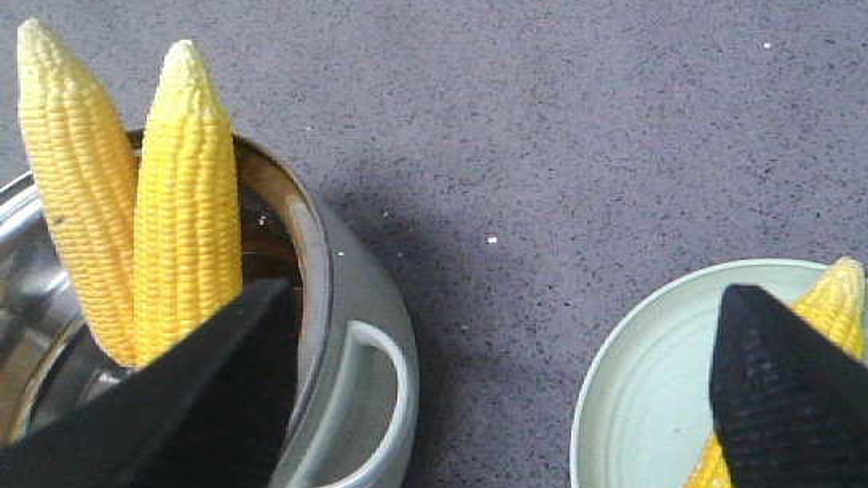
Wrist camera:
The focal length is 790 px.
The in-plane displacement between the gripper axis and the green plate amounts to 7 cm to the right and 20 cm down.
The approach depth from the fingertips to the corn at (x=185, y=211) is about 22 cm.
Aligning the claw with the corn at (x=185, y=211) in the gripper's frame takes 14 cm to the left and 8 cm down.
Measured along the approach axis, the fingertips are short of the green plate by 21 cm.
